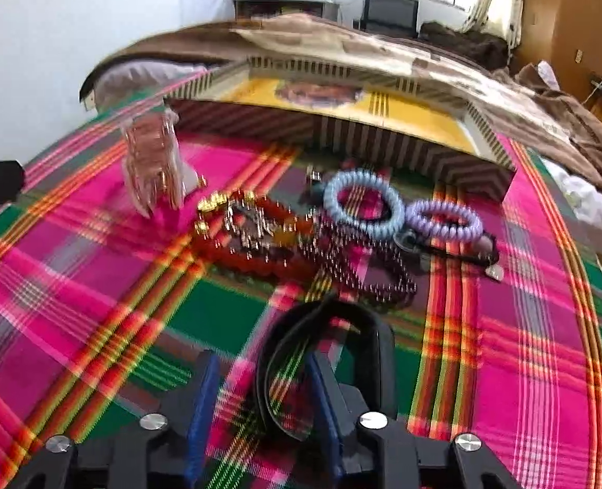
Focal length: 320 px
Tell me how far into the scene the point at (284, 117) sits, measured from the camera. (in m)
0.252 metres.
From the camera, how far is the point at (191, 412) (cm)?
7.4 centimetres.
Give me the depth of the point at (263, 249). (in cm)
16.7 centimetres.
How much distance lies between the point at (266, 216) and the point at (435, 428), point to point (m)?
0.147 metres.
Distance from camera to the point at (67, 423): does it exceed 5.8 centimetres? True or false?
True.
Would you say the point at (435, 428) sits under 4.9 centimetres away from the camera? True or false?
False.
